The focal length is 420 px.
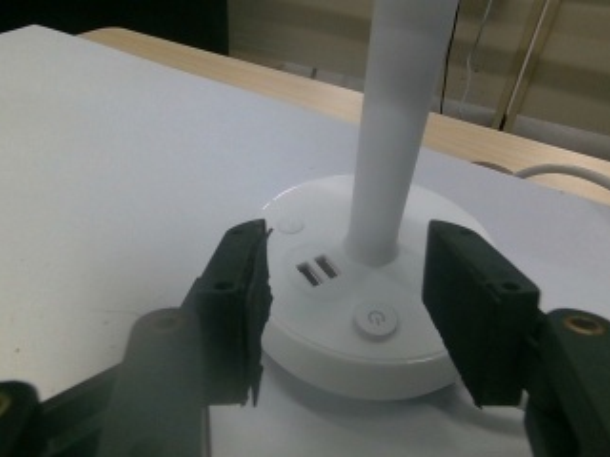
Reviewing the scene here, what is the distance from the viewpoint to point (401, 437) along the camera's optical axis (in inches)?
5.82

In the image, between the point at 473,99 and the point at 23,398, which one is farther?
the point at 473,99

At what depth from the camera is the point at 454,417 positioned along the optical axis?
0.154 metres

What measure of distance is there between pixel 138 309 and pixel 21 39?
1.453 feet

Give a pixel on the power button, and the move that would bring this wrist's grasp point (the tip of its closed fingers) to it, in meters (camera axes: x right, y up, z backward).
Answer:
(374, 320), offset (0.015, -0.027, -0.035)

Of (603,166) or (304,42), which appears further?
(304,42)

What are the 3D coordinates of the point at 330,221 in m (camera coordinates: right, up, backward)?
(0.012, 0.003, -0.192)

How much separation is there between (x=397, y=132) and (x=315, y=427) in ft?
0.355

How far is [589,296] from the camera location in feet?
0.658

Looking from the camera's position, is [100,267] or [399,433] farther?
[100,267]

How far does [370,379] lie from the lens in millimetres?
143

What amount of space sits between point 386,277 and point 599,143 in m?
1.427

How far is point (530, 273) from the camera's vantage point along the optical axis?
21.2cm

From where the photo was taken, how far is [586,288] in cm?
20.4

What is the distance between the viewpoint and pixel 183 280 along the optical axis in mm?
203

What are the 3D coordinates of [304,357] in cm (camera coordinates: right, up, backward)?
(0.0, -4.6, -14.7)

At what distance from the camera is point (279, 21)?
1513mm

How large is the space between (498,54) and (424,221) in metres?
1.270
